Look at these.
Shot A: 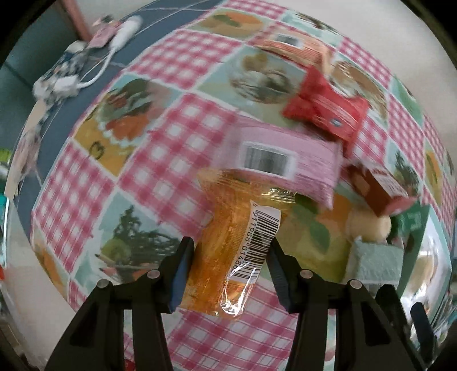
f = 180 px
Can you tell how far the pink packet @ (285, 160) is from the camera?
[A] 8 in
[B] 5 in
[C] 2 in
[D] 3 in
B

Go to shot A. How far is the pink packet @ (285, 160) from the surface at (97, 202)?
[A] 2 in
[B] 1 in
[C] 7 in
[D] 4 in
C

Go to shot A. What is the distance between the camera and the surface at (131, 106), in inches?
6 in

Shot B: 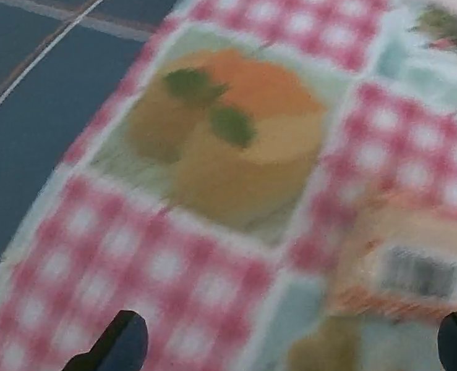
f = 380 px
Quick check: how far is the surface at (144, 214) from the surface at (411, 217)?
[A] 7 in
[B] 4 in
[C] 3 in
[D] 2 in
B

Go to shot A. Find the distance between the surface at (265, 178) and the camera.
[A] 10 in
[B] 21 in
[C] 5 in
C

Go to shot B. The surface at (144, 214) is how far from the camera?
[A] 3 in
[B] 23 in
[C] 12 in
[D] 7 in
D

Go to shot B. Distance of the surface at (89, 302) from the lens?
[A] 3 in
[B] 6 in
B

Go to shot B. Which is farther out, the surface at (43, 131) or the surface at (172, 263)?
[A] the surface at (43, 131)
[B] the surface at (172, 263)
A

